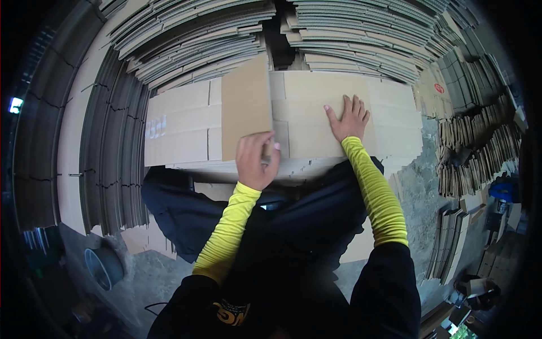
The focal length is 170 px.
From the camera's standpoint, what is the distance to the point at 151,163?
0.51 m

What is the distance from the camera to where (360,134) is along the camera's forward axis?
44.2cm

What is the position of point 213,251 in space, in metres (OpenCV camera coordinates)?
(-0.123, 0.182, 0.357)

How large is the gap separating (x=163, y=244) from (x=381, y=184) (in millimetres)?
1231

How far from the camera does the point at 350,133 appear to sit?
0.43 m

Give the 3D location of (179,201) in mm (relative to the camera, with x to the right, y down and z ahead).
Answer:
(-270, 88, 479)

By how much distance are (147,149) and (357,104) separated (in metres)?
0.71

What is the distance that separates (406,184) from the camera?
1.08 meters

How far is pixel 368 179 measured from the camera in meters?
0.35

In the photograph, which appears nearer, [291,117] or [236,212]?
[236,212]

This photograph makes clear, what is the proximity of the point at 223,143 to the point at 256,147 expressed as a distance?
0.585ft

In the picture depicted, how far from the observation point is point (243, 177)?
15.00 inches

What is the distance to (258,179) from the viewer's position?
1.199 ft

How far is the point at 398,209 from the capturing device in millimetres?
274

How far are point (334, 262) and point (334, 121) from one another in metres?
0.41

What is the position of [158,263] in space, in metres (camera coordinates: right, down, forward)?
(-0.880, 0.727, 1.053)

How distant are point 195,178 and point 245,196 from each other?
46.6cm

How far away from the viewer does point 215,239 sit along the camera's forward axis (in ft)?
1.22

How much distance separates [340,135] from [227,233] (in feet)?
1.27
